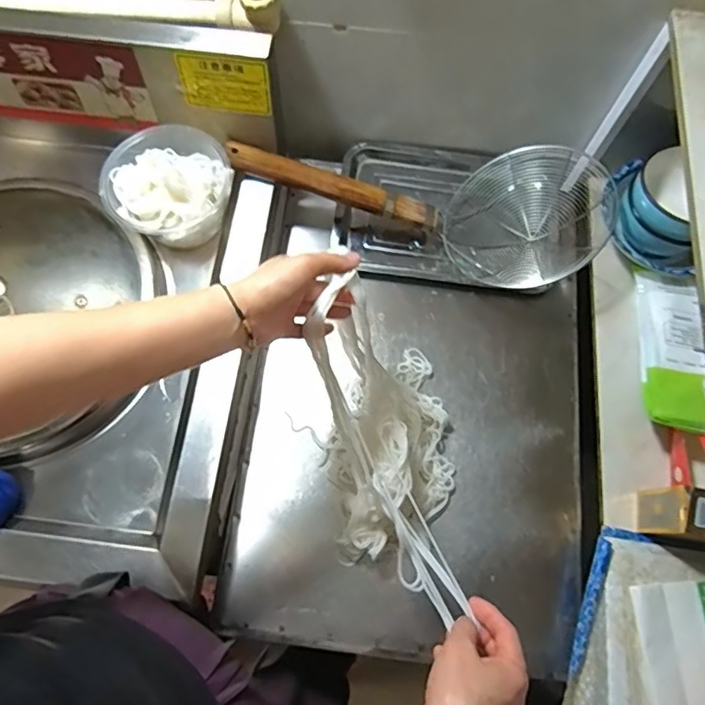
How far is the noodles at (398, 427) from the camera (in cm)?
55.7
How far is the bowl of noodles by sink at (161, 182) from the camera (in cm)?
65.8
